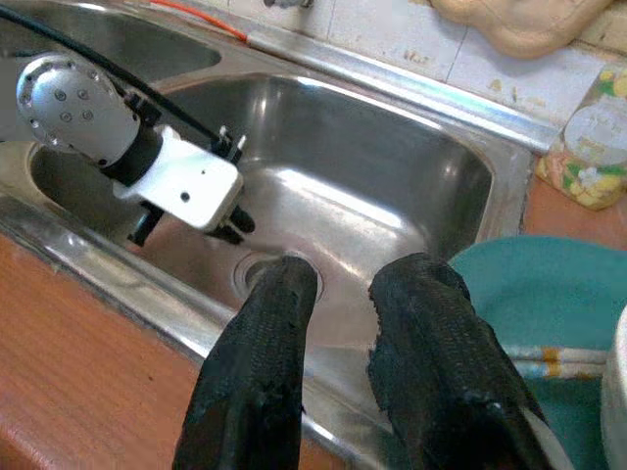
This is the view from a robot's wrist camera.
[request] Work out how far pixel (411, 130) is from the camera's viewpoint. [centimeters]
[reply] 48.1
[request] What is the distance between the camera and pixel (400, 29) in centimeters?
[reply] 52.5
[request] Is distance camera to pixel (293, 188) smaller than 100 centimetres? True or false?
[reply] True
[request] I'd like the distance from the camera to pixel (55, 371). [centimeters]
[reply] 16.4
